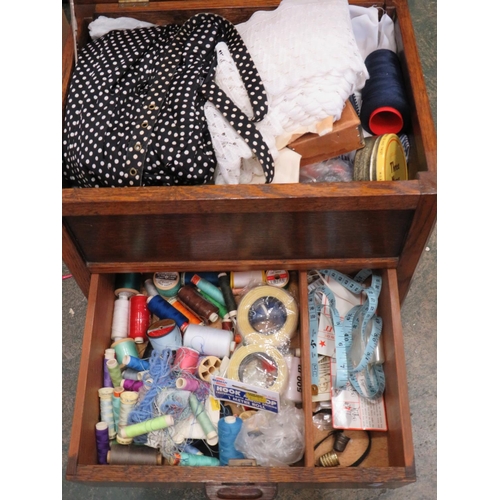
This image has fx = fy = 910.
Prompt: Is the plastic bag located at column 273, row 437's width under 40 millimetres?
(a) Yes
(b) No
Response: b

